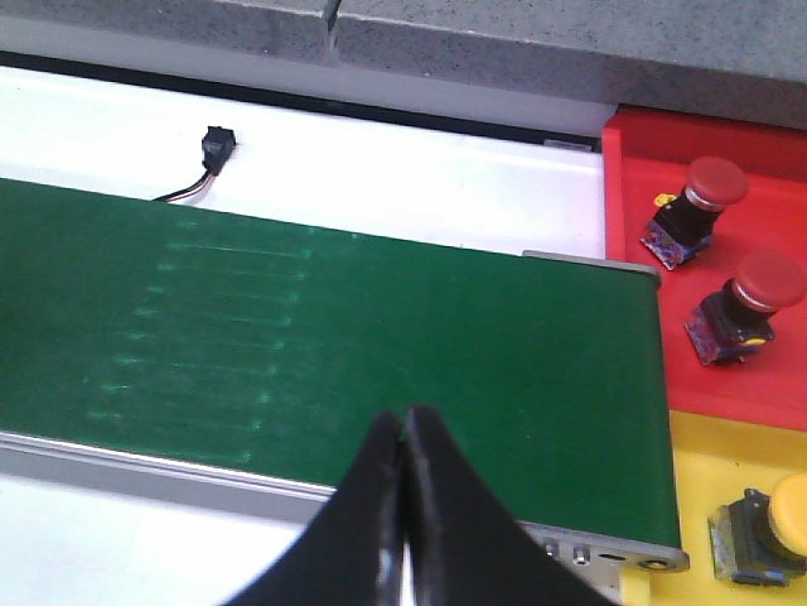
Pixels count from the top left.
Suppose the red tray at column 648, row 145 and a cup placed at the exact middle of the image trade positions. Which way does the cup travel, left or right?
Right

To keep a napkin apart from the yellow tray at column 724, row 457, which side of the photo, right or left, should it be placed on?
Left

